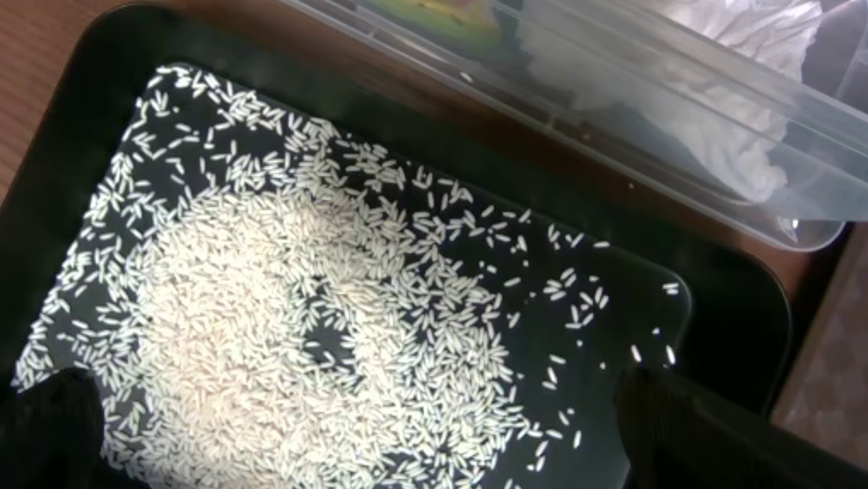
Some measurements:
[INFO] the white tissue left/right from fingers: right 150 mm
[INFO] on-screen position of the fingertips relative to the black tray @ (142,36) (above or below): below
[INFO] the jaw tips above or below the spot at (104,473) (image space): above
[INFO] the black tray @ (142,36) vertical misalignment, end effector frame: up 34 mm
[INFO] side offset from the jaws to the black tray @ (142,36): left 82 mm
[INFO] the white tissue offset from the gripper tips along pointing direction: 136 mm
